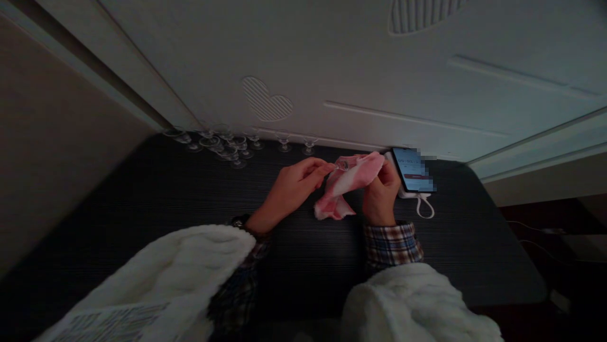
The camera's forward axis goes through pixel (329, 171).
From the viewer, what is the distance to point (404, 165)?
1.101 feet

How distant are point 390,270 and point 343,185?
0.15 m

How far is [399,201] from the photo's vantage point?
32.7cm

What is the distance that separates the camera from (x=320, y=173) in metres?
0.20

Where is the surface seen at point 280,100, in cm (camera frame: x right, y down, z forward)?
(-8.2, -15.9, 25.3)

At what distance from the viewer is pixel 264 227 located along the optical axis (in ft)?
0.59

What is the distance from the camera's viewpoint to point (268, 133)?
299 millimetres

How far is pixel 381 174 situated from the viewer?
0.23 m

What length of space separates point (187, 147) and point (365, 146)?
376 millimetres

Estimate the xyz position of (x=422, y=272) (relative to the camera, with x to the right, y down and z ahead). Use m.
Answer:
(0.118, 0.169, 0.189)

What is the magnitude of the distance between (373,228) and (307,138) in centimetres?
24.3

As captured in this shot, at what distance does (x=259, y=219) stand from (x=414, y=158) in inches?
14.01

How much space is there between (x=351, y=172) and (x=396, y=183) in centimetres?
7.2

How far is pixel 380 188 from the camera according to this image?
0.21 m

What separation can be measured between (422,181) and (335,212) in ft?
0.67

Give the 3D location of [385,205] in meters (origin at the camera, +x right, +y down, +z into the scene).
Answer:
(0.080, 0.062, 0.212)

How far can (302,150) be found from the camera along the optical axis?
0.36m

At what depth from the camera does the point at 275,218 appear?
0.599ft
